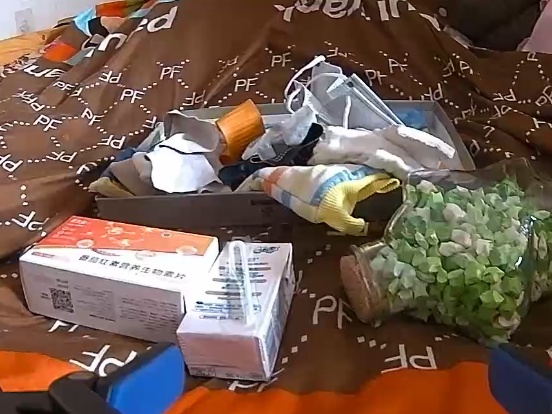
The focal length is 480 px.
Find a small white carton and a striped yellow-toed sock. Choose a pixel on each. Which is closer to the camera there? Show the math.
Small white carton: at (240, 319), depth ≈ 27.7 cm
Striped yellow-toed sock: at (323, 193), depth ≈ 35.7 cm
Depths: 27.7 < 35.7
Closer to the camera: small white carton
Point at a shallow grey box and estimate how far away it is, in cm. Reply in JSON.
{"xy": [176, 207], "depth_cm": 40.7}
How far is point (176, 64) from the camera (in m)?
0.709
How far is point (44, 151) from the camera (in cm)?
50.8
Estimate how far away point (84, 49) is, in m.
0.931
